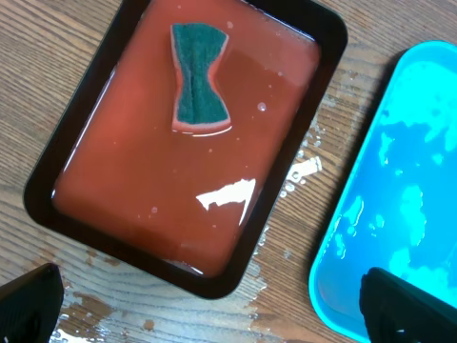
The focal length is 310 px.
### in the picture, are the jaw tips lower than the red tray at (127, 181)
yes

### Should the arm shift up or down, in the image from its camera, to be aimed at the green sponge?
up

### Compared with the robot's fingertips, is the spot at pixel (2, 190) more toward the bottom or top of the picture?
top

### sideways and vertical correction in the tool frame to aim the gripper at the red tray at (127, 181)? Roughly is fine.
left by 77 mm, down by 58 mm

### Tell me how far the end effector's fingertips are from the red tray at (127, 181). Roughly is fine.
202 mm

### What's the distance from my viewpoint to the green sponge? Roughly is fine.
265 mm

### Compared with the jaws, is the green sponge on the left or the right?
left

